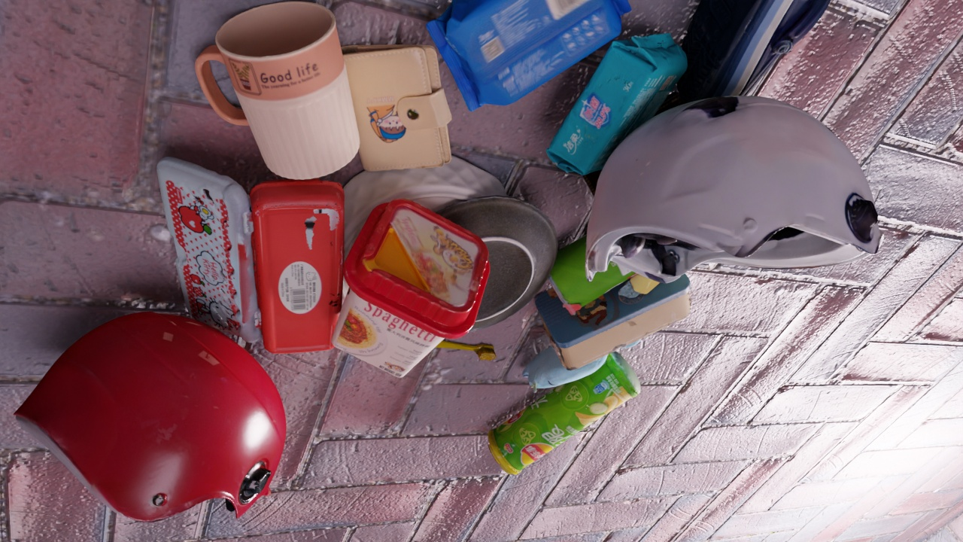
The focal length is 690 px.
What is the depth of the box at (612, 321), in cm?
81.2
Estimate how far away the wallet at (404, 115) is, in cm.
57.7
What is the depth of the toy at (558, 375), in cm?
86.2
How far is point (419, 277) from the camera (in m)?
0.548
